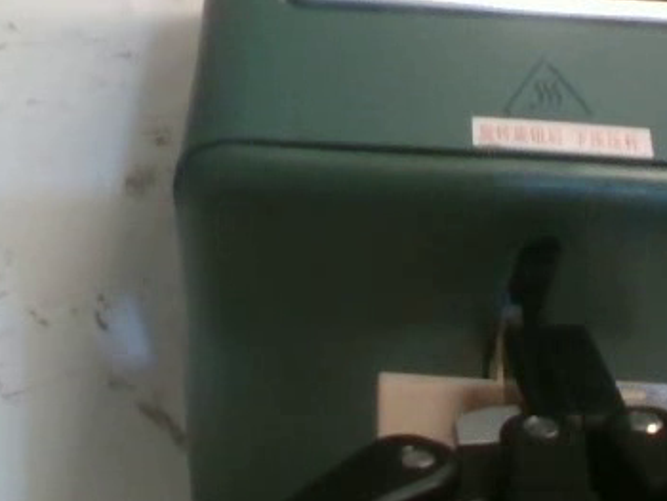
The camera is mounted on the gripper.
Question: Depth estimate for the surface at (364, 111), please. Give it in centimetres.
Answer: approx. 19.5 cm

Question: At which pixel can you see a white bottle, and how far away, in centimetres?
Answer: white bottle not visible

